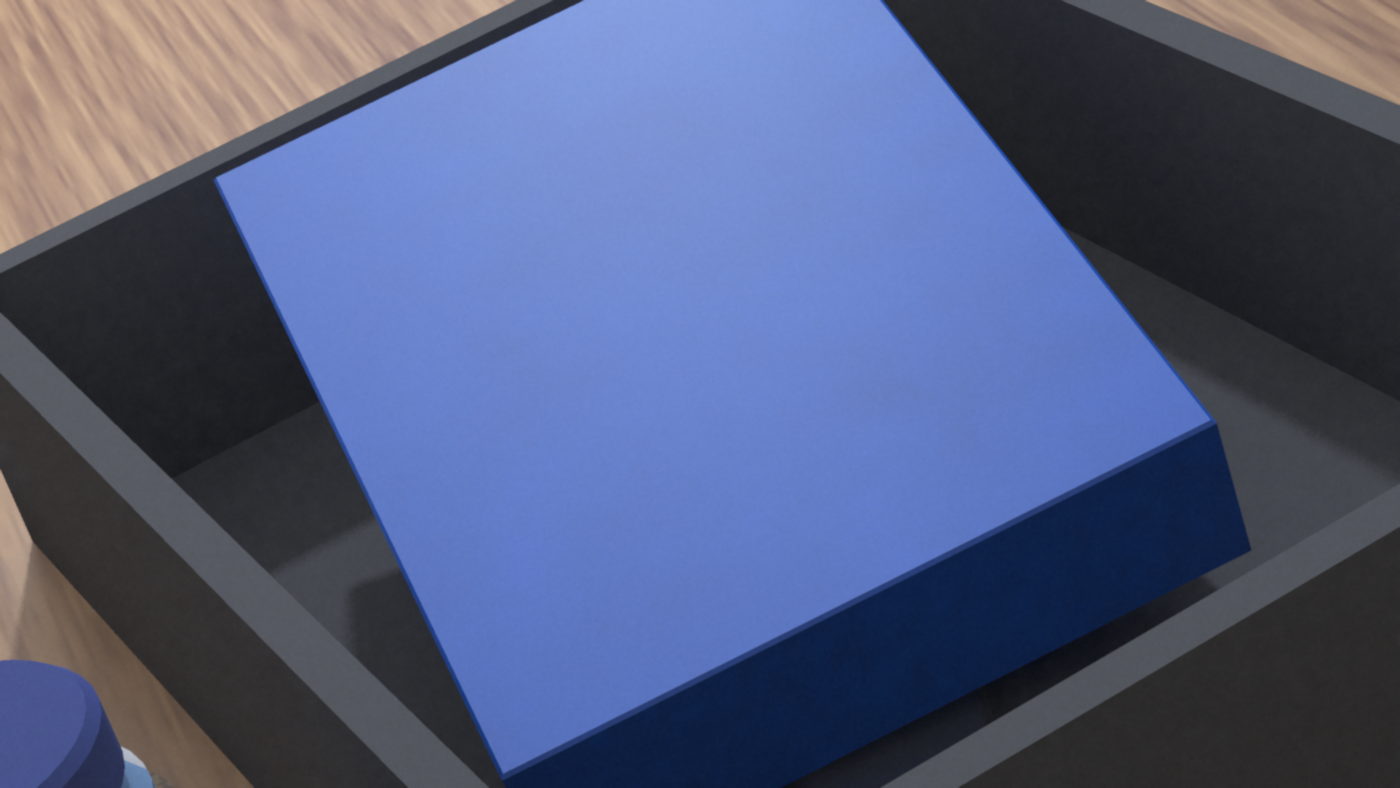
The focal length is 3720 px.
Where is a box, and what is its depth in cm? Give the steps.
Pixel: (724, 388)
Opposite edges: (385, 536), (1052, 215)
Size in pixels = √((1052 − 385)² + (536 − 215)²) = 740 px
Real size ≈ 15.5 cm
Depth = focal length × real size ÷ size in pixels = 3720 × 15.5 ÷ 740 = 77.9 cm
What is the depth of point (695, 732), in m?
0.72
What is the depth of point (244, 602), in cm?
73.9
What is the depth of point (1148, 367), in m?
0.74
